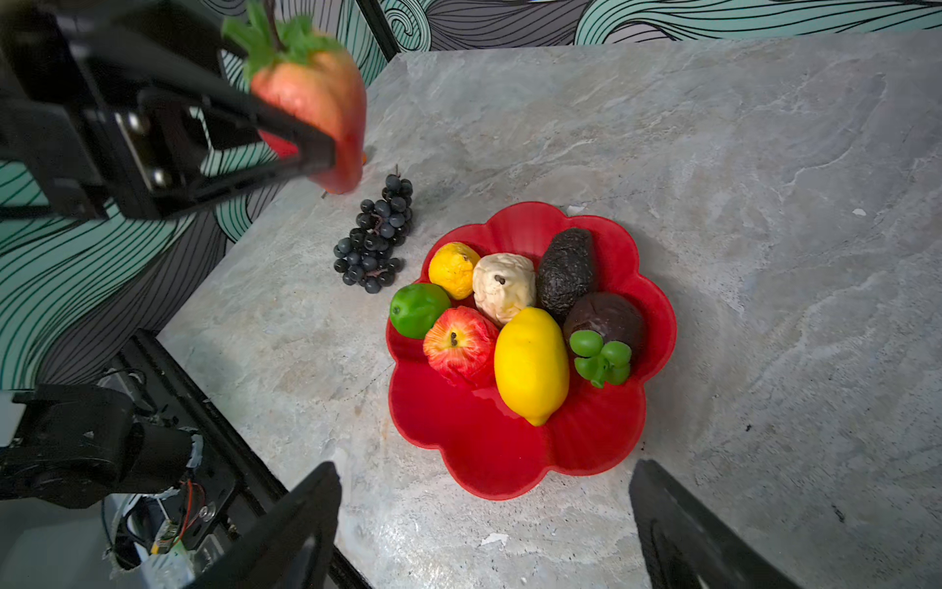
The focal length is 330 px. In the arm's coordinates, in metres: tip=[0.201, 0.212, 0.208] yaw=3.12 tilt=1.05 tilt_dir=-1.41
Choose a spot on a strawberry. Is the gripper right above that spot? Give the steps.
Strawberry: pixel (311, 92)
Where the gripper would land: (558, 503)
Offset right in the image ≈ -0.061 m
Offset up in the image ≈ 0.131 m
Image right, in the arm's axes = (cos(yaw), sin(yaw)) = (cos(3.12), sin(3.12)) = (-1.000, 0.022)
Image up, in the arm's axes = (-sin(yaw), cos(yaw)) = (-0.022, -1.000)
Move = offset right × image right + offset up × image up = -0.061 × (-1.000, 0.022) + 0.131 × (-0.022, -1.000) = (0.058, -0.132) m
New position = tip + move = (0.201, 0.212) + (0.058, -0.132) = (0.259, 0.080) m
Length of the move = √(0.058² + (-0.132)²) = 0.144 m
Lined up (within 0.02 m)? 0.144 ≥ 0.02, so no
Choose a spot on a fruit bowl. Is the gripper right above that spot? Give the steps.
Fruit bowl: pixel (483, 448)
Where the gripper would land: (558, 503)
Offset right in the image ≈ -0.055 m
Offset up in the image ≈ 0.035 m
Image right, in the arm's axes = (cos(yaw), sin(yaw)) = (cos(3.12), sin(3.12)) = (-1.000, 0.022)
Image up, in the arm's axes = (-sin(yaw), cos(yaw)) = (-0.022, -1.000)
Move = offset right × image right + offset up × image up = -0.055 × (-1.000, 0.022) + 0.035 × (-0.022, -1.000) = (0.054, -0.036) m
New position = tip + move = (0.201, 0.212) + (0.054, -0.036) = (0.255, 0.176) m
Length of the move = √(0.054² + (-0.036)²) = 0.065 m
Lined up (within 0.02 m)? 0.065 ≥ 0.02, so no
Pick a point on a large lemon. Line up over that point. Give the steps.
Large lemon: pixel (531, 365)
Where the gripper would land: (558, 503)
Offset right in the image ≈ -0.005 m
Offset up in the image ≈ 0.086 m
Image right, in the arm's axes = (cos(yaw), sin(yaw)) = (cos(3.12), sin(3.12)) = (-1.000, 0.022)
Image up, in the arm's axes = (-sin(yaw), cos(yaw)) = (-0.022, -1.000)
Move = offset right × image right + offset up × image up = -0.005 × (-1.000, 0.022) + 0.086 × (-0.022, -1.000) = (0.003, -0.086) m
New position = tip + move = (0.201, 0.212) + (0.003, -0.086) = (0.204, 0.126) m
Length of the move = √(0.003² + (-0.086)²) = 0.086 m
Lined up to begin with (within 0.02 m)? 0.086 ≥ 0.02, so no
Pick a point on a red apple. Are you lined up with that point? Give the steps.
Red apple: pixel (458, 347)
Where the gripper would land: (558, 503)
Offset right in the image ≈ -0.064 m
Offset up in the image ≈ 0.104 m
Image right, in the arm's axes = (cos(yaw), sin(yaw)) = (cos(3.12), sin(3.12)) = (-1.000, 0.022)
Image up, in the arm's axes = (-sin(yaw), cos(yaw)) = (-0.022, -1.000)
Move = offset right × image right + offset up × image up = -0.064 × (-1.000, 0.022) + 0.104 × (-0.022, -1.000) = (0.062, -0.105) m
New position = tip + move = (0.201, 0.212) + (0.062, -0.105) = (0.263, 0.107) m
Length of the move = √(0.062² + (-0.105)²) = 0.122 m
Lined up (within 0.02 m)? 0.122 ≥ 0.02, so no
